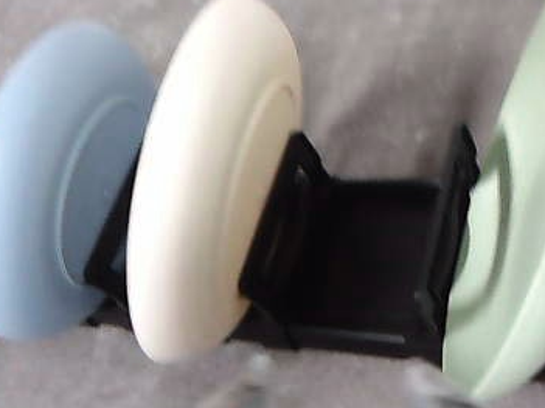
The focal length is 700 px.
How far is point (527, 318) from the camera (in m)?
0.220
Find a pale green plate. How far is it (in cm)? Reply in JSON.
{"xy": [519, 318], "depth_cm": 21.9}
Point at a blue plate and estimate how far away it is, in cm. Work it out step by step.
Position in the image: (64, 127)
Endpoints: (10, 337), (89, 24)
Span in the image = √((89 − 10)² + (337 − 24)²) = 323 px
Physical span ≈ 17.8 cm
Distance = focal length × physical span / span in the image = 700 × 17.8 / 323 = 38.6 cm
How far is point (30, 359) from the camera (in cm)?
51.7
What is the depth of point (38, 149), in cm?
35.8
